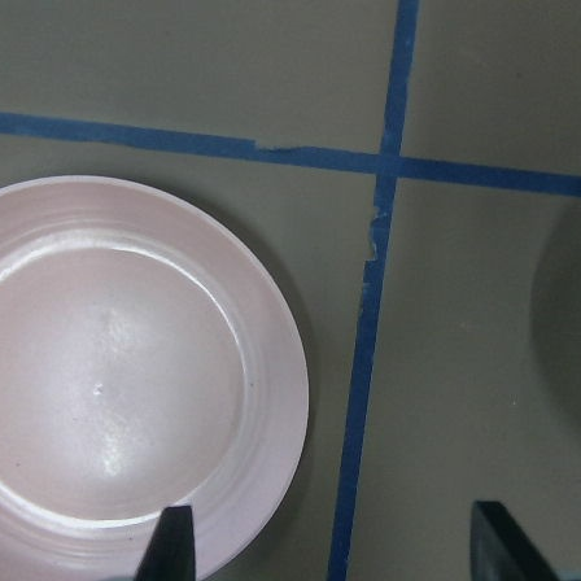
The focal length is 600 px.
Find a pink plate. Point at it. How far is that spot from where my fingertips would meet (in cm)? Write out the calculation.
Where the fingertips would meet: pixel (330, 529), depth ≈ 16.0 cm
Pink plate: pixel (86, 363), depth ≈ 29.4 cm
Ahead = object depth - fingertip depth = 29.4 - 16.0 = 13.4 cm
Right of the fingertips ≈ -10.9 cm
Down from the fingertips ≈ -3.3 cm
Straight-line distance = √(ahead² + right² + down²) = √(13.4² + (-10.9)² + (-3.3)²) = 17.6 cm
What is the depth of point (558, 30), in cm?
28.6
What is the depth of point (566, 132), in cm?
29.2
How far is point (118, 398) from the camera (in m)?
0.297
